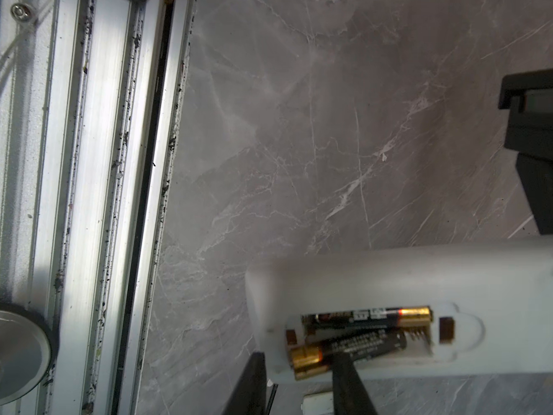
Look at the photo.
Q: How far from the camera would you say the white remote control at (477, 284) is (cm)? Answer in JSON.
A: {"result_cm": 8.7}
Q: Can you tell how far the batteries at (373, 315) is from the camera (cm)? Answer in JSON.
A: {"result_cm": 9.7}
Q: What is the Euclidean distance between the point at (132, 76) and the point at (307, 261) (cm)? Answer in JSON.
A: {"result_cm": 20.2}
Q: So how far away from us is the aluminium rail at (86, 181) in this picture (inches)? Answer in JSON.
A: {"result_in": 9.0}
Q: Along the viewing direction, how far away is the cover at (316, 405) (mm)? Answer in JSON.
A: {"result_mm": 311}
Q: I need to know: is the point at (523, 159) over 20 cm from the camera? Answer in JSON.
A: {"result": false}
